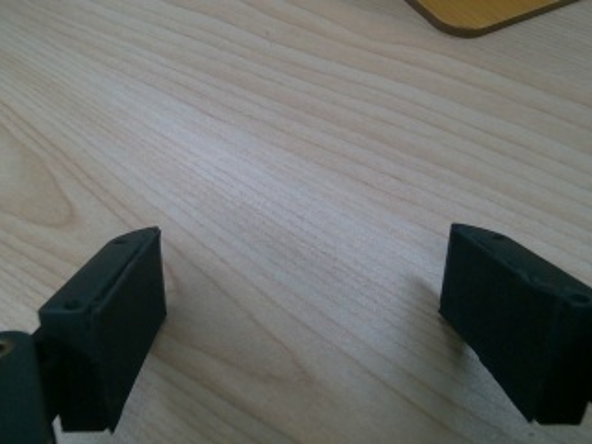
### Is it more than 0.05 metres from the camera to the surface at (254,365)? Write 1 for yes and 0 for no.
1

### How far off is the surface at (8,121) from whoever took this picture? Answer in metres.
0.130 metres.

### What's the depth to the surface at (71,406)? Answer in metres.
Roughly 0.061 metres from the viewpoint.

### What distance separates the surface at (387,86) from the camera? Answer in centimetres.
It's 14.7 centimetres away.

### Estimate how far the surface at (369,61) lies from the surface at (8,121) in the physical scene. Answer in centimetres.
Around 13.0 centimetres.

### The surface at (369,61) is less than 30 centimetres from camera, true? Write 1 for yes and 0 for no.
1

